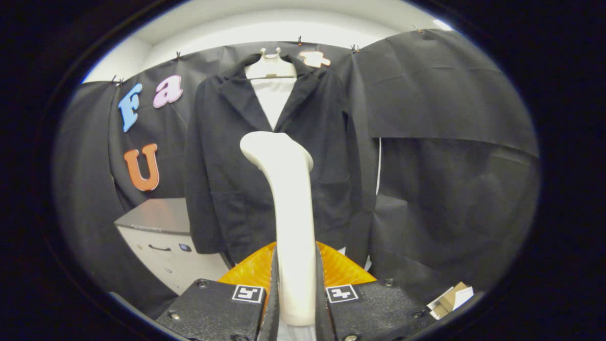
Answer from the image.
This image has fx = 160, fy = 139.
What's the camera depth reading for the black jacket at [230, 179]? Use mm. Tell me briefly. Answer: 343 millimeters.
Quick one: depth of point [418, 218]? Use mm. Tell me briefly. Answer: Its depth is about 706 millimeters.
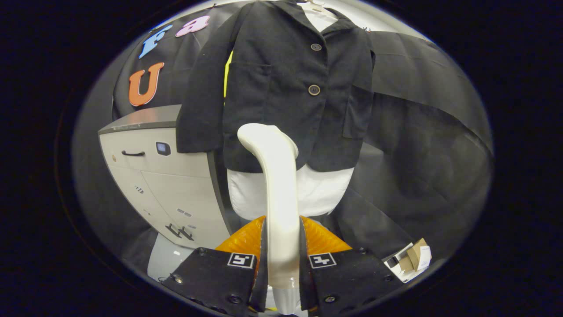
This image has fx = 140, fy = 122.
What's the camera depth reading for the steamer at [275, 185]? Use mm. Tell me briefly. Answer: 129 millimeters.
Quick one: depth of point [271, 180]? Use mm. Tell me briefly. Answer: Its depth is about 132 millimeters.
